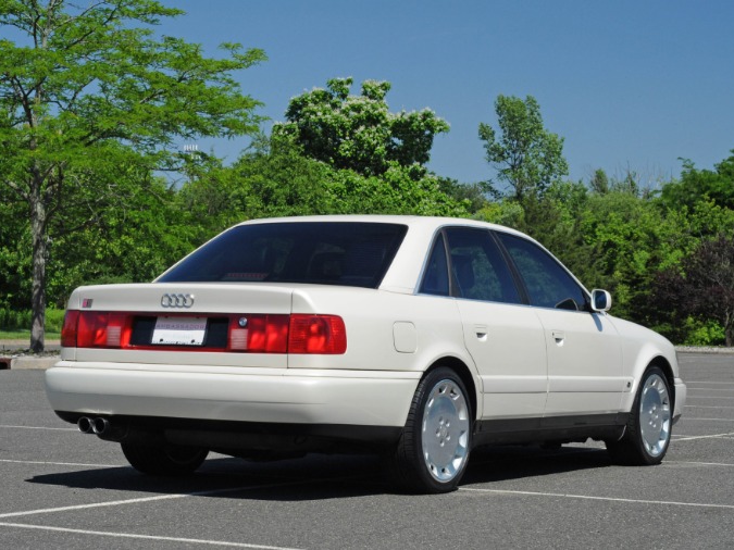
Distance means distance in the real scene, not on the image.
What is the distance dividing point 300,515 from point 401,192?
198 feet

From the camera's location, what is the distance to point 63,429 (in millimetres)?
11813

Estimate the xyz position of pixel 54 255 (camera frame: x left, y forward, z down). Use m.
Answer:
(8.77, 36.26, -0.53)

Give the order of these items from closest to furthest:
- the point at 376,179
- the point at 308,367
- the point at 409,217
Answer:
the point at 308,367
the point at 409,217
the point at 376,179

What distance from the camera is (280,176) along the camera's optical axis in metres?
60.3

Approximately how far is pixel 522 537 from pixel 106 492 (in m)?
2.56

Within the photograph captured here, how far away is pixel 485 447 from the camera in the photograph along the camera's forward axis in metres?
10.5

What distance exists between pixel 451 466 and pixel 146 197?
25.5 meters

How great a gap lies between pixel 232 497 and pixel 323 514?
854 mm

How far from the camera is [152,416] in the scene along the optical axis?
23.3ft

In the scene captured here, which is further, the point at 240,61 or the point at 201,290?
the point at 240,61

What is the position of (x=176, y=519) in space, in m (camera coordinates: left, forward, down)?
(0.93, 6.32, 1.19)

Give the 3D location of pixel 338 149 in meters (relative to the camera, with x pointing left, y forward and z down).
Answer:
(1.49, 67.93, -6.61)

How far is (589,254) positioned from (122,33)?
44.3 metres

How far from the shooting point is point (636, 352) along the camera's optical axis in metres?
9.61

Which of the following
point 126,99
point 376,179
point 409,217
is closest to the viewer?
point 409,217

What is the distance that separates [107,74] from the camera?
3063 centimetres

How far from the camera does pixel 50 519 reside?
6.23 m

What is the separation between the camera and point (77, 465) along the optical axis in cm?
875

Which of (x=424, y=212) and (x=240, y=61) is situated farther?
(x=424, y=212)

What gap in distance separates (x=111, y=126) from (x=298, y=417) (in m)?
24.7

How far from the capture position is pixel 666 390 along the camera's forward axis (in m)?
10.0

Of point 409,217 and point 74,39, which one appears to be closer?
point 409,217
